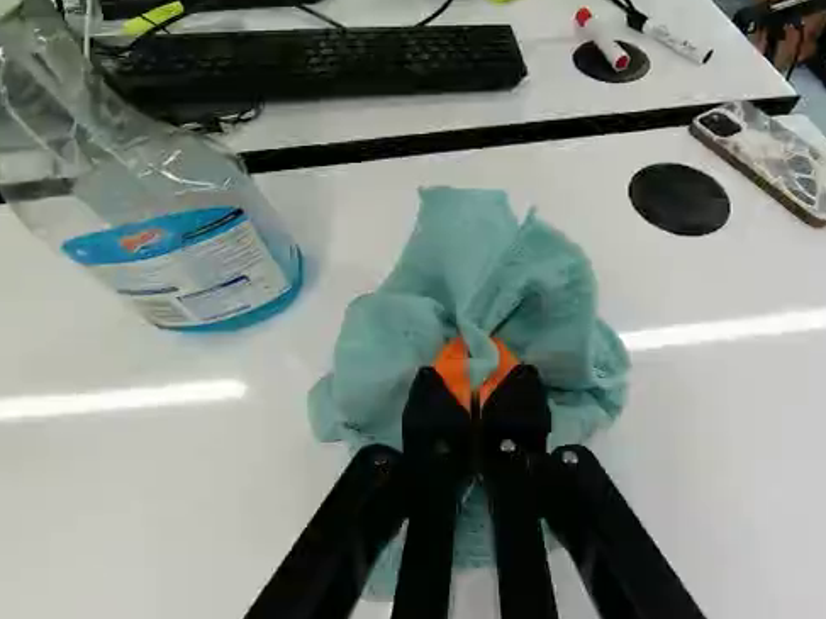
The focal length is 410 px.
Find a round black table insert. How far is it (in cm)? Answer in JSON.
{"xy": [679, 199], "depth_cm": 37.3}
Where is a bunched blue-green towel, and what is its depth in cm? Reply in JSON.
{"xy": [463, 268], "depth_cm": 15.7}
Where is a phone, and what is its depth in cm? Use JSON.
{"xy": [779, 165], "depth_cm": 38.3}
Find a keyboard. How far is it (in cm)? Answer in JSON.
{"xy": [321, 65], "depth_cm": 42.9}
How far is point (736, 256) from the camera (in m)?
0.34
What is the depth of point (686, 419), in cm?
27.2
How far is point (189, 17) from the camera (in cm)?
53.9
